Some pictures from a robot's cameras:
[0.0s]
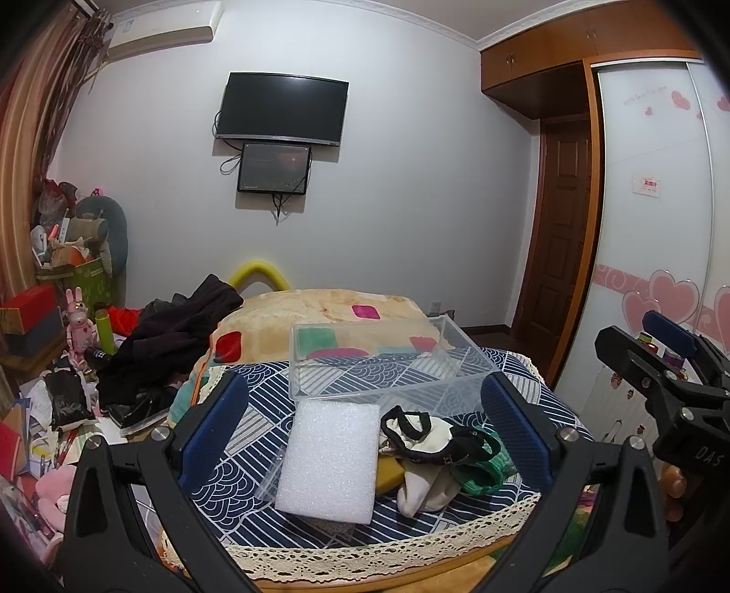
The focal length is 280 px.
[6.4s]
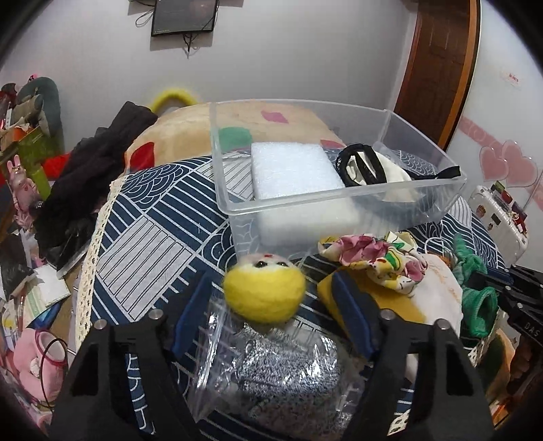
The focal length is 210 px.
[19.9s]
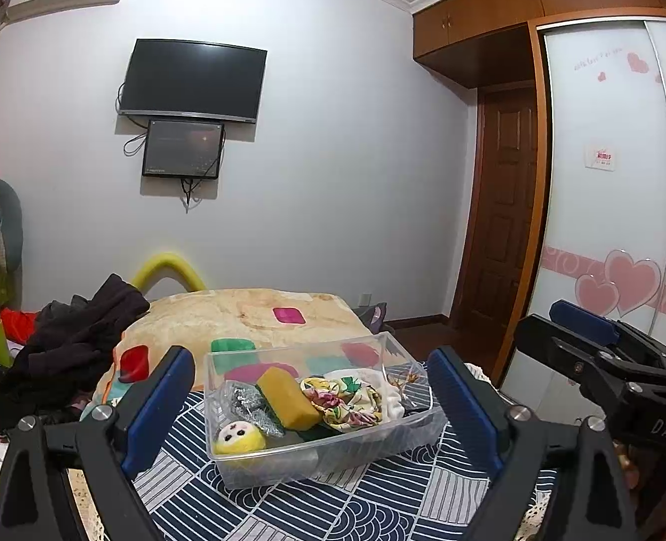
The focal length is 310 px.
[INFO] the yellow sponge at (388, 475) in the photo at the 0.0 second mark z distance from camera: 22cm.
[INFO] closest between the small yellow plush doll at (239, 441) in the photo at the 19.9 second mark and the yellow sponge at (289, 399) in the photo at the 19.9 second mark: The small yellow plush doll.
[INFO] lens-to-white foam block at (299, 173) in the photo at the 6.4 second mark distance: 18cm.
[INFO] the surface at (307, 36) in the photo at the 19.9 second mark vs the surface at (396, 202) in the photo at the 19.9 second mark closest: The surface at (307, 36) in the photo at the 19.9 second mark.
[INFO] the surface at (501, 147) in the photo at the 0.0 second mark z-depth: 184cm.
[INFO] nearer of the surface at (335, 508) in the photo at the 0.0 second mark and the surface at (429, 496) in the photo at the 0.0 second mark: The surface at (335, 508) in the photo at the 0.0 second mark.
